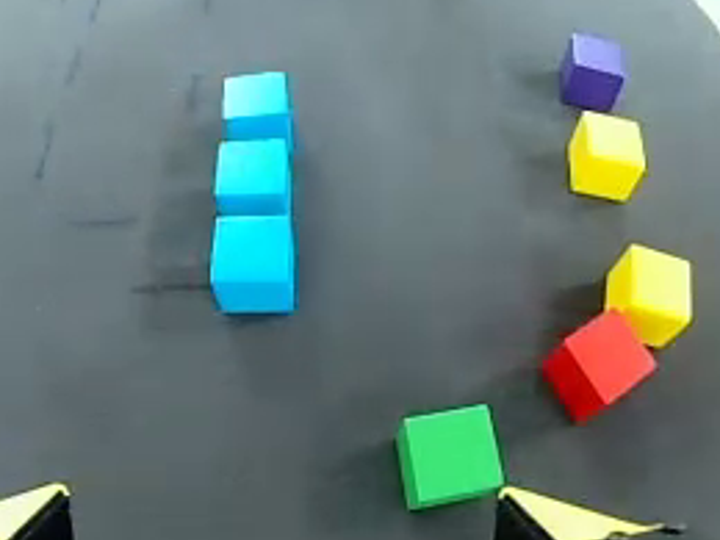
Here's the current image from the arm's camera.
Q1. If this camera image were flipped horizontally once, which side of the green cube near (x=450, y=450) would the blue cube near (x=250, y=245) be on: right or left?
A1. Right

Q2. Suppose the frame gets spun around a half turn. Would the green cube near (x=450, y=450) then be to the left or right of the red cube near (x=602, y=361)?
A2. Right

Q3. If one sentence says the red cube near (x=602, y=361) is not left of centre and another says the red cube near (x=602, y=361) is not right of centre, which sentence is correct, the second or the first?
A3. The first

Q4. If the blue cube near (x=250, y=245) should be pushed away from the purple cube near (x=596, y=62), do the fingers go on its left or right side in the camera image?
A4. Right

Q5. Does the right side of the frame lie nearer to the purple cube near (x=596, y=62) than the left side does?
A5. Yes

